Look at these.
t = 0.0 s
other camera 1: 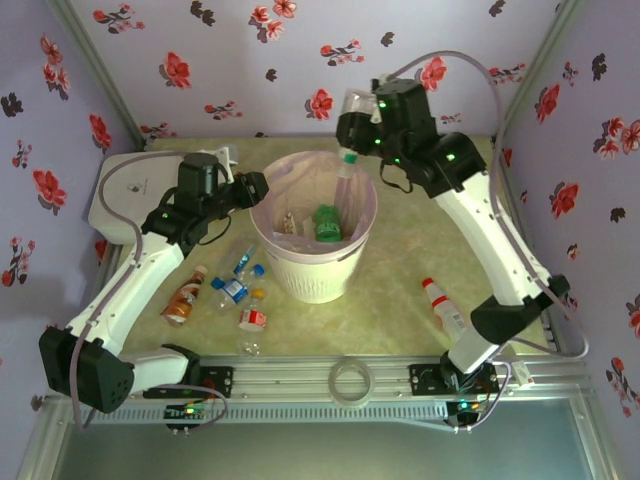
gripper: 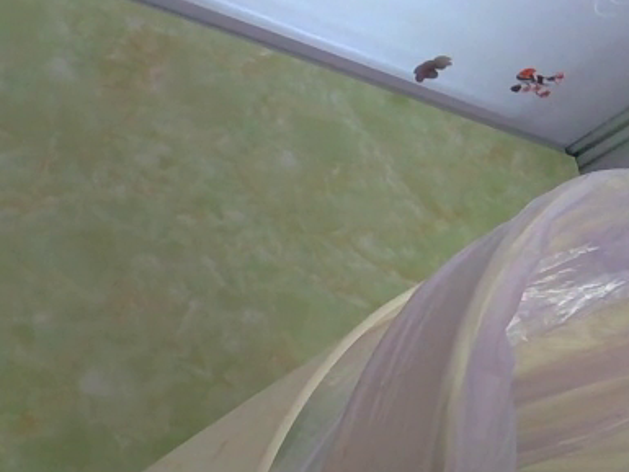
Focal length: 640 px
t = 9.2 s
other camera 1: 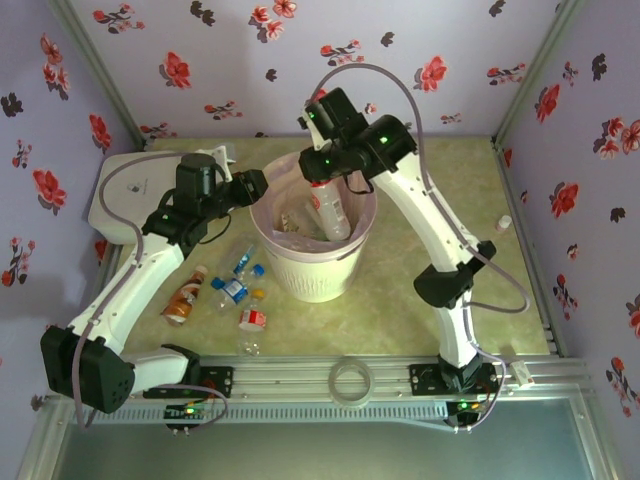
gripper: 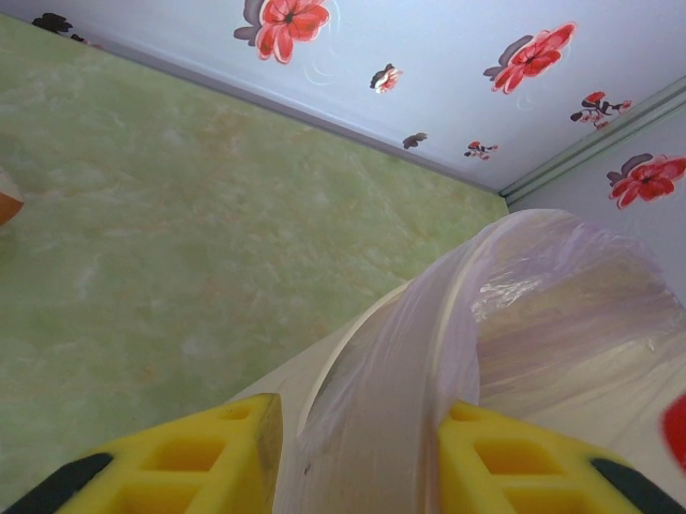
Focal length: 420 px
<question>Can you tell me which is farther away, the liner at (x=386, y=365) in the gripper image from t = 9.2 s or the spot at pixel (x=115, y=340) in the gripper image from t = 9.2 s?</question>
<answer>The spot at pixel (x=115, y=340) in the gripper image from t = 9.2 s</answer>
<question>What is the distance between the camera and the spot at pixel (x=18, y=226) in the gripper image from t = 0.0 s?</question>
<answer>37.3 cm</answer>
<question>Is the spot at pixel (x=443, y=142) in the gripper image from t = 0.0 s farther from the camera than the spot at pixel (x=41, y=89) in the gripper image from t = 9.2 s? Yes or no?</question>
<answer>Yes</answer>
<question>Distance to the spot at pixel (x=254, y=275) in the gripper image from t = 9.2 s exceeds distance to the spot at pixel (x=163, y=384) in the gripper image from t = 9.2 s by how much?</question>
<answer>9.3 cm</answer>
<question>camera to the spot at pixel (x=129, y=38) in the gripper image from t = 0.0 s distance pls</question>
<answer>49.0 cm</answer>
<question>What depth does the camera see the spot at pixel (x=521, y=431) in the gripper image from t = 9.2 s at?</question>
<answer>7.1 cm</answer>
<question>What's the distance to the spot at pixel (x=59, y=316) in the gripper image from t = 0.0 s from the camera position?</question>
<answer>36.3 cm</answer>
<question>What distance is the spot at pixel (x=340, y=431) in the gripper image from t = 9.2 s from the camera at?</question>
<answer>9.5 cm</answer>
